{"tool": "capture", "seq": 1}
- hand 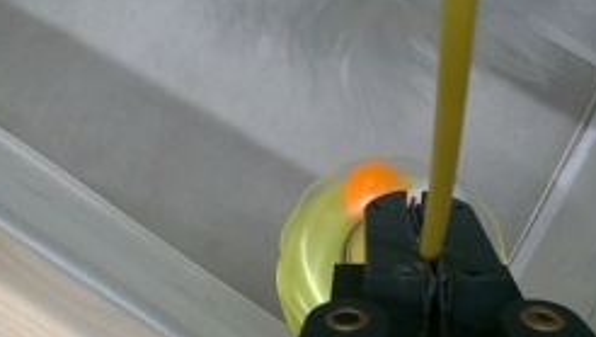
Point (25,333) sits 372 mm from the camera.
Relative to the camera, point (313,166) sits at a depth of 364 mm.
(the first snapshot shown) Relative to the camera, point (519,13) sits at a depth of 364 mm.
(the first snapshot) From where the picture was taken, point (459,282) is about 77 mm away.
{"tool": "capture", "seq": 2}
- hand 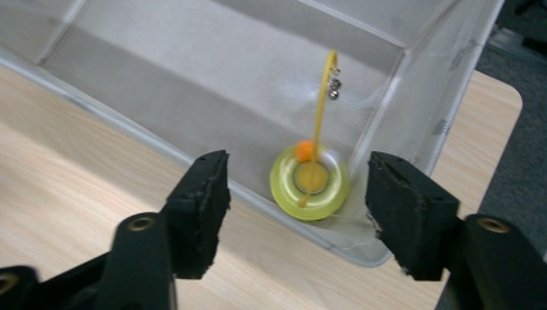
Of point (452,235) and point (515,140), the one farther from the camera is point (515,140).
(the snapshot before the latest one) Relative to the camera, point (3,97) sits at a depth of 407 mm.
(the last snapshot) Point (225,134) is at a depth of 368 mm.
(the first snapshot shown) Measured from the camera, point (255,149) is 372 mm away.
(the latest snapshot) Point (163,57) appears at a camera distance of 389 mm.
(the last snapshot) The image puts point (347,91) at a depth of 369 mm.
